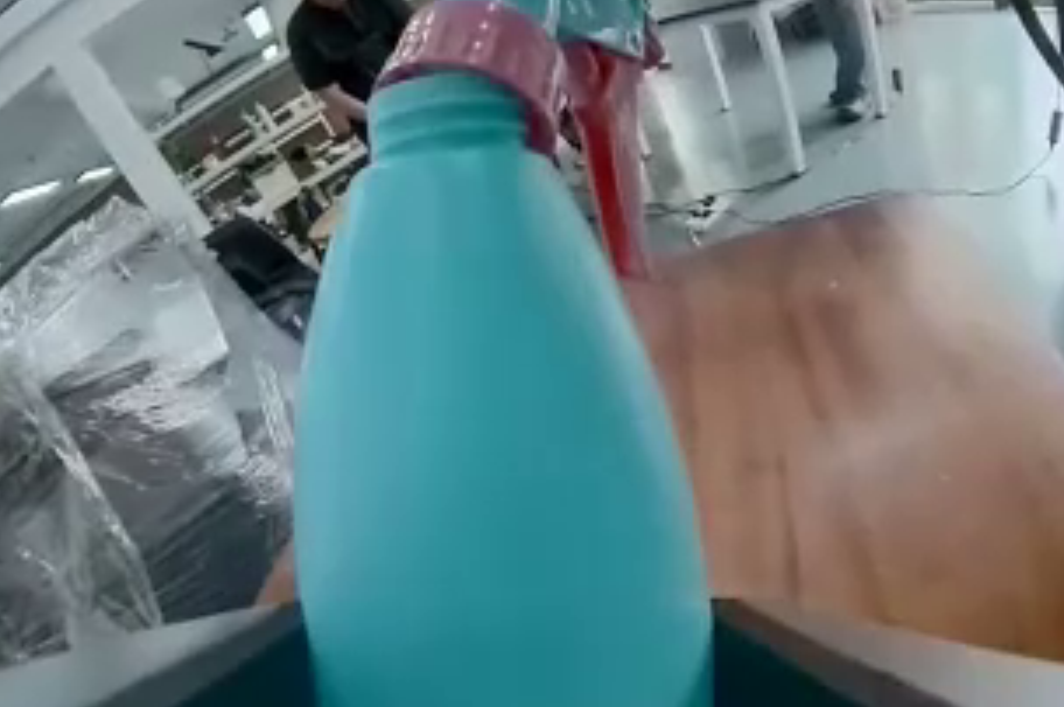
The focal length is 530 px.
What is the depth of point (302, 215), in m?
3.485
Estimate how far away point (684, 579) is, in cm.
7.1
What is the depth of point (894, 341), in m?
0.315
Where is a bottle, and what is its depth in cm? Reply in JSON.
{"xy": [505, 610], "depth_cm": 6.1}
